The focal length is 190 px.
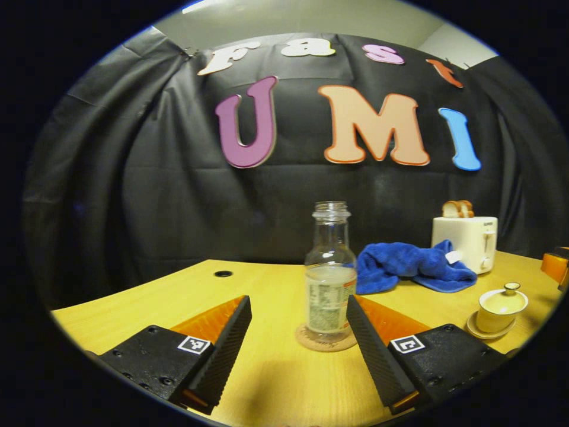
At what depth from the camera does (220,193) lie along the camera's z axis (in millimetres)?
578

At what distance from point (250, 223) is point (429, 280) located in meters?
0.509

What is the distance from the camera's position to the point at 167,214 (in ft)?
1.914

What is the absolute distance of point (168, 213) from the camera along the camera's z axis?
0.583 m

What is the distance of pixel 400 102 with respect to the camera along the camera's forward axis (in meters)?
0.439

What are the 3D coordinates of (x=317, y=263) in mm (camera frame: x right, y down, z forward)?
(33, 56, 181)

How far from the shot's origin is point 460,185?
445mm

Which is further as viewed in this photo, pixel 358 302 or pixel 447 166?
pixel 447 166

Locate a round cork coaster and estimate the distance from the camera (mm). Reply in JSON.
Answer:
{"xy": [325, 340], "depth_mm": 171}

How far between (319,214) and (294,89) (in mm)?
551

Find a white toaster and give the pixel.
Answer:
[473,241]

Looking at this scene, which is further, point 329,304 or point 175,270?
point 175,270

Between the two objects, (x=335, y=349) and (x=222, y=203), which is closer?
(x=335, y=349)

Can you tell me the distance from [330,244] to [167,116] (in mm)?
775

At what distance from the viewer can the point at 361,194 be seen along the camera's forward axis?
501mm

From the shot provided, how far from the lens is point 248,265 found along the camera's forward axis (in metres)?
0.559

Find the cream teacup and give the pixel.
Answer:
(499, 308)

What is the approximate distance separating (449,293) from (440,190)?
0.398m

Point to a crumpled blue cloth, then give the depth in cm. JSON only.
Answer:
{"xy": [410, 267], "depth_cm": 31.2}

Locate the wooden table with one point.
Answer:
(277, 379)

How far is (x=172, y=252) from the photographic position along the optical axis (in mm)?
597

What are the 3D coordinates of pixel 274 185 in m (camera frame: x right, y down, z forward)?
(-0.029, -0.092, 0.540)
